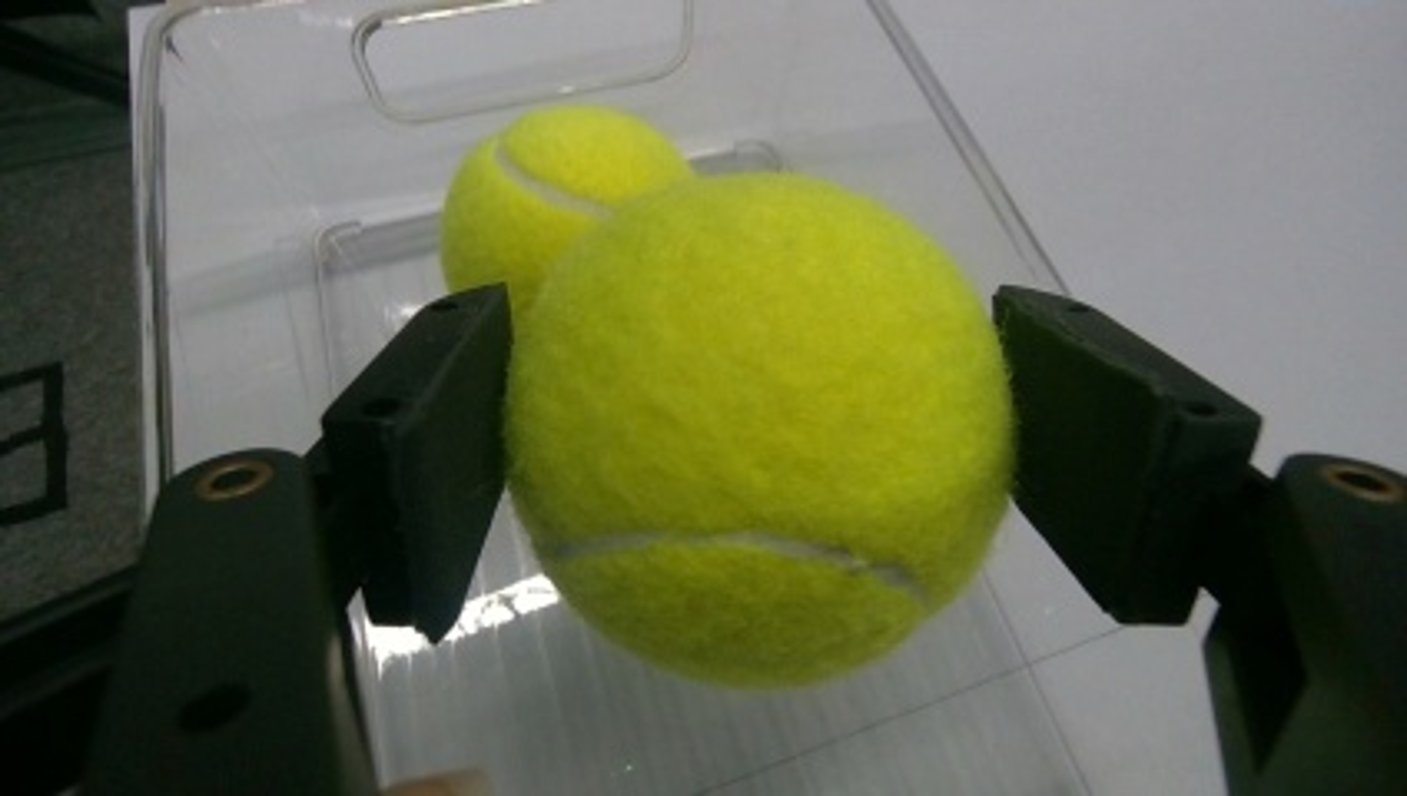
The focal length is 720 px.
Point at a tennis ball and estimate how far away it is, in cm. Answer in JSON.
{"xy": [758, 422], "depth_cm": 7.3}
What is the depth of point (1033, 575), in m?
0.187
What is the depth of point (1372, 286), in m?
0.237
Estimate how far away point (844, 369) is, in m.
0.074
